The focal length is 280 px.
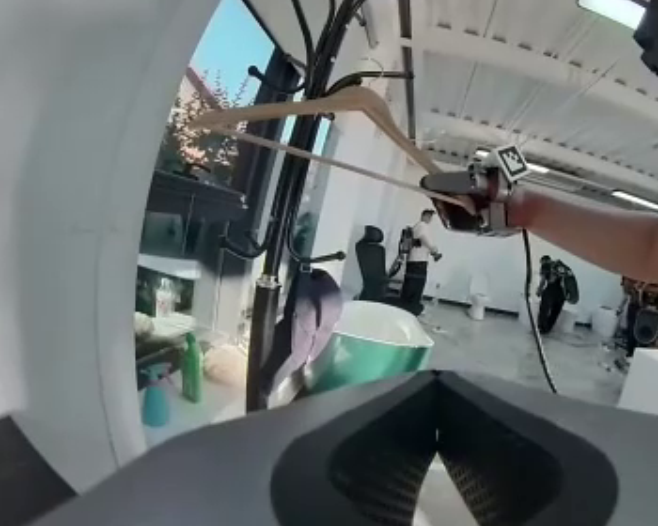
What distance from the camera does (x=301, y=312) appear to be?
1.843 feet

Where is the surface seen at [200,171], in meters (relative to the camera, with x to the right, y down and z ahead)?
(-0.497, -0.325, 1.076)

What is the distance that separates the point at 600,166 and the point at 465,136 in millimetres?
2030

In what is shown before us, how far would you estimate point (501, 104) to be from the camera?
245.9 centimetres

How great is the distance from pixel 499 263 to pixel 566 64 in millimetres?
3047

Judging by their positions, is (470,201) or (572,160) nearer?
(470,201)

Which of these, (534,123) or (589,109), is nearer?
(589,109)

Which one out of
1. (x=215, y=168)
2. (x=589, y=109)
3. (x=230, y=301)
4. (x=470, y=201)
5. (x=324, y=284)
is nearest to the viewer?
(x=470, y=201)

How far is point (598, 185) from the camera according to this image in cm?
278.4

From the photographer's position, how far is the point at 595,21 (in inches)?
35.76

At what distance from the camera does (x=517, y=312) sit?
12.573ft

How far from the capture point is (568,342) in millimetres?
3043

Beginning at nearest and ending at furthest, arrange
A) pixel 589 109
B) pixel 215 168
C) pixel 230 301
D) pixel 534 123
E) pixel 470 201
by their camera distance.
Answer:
pixel 470 201 → pixel 215 168 → pixel 230 301 → pixel 589 109 → pixel 534 123

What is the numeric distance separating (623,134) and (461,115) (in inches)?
81.36

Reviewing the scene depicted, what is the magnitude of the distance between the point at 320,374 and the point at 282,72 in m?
1.450

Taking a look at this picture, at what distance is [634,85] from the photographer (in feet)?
3.807

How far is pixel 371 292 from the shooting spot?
2.735 metres

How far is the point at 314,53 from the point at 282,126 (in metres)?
0.885

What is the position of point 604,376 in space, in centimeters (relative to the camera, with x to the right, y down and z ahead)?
(274.5, 135.6, 198.0)

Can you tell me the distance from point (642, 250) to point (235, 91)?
1.369 metres

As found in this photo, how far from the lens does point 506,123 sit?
9.233 ft

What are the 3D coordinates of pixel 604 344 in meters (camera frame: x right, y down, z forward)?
(3.967, 1.425, 2.891)

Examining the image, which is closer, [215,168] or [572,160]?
[215,168]
